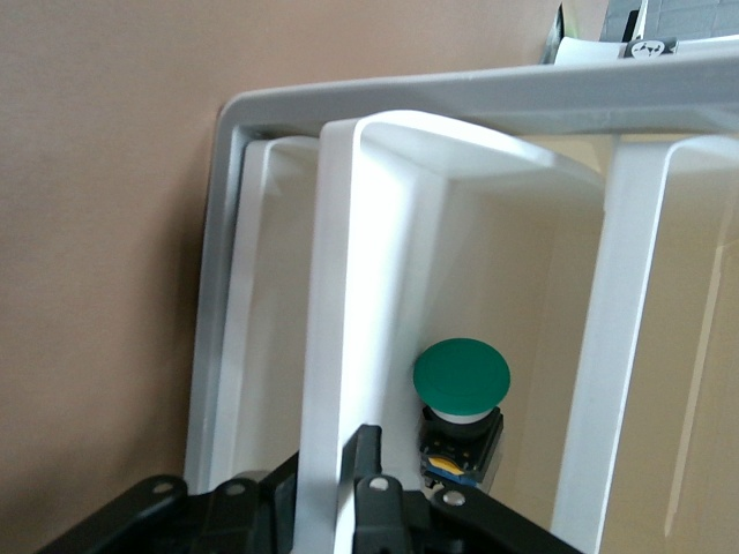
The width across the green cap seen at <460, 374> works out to 4.1 centimetres.
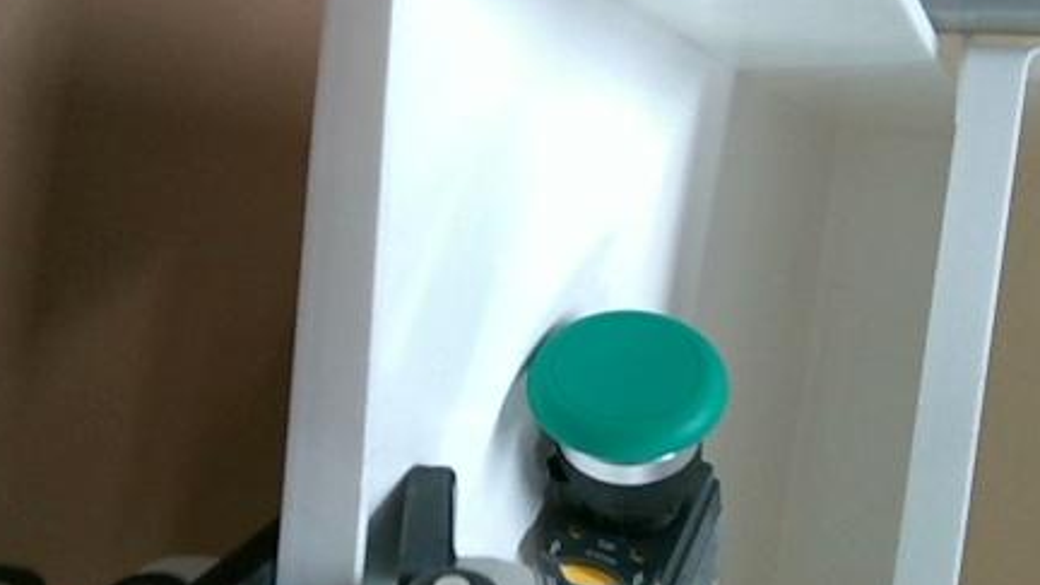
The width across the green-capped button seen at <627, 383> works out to 3.9 centimetres.
